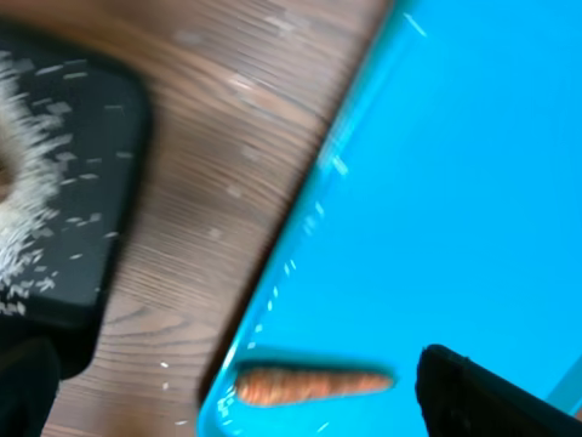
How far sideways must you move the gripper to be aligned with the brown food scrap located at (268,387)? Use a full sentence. The left/right gap between the gripper fingers and the brown food scrap located at (268,387) measures 21 mm right.
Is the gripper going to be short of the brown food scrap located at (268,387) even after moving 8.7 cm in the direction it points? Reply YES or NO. YES
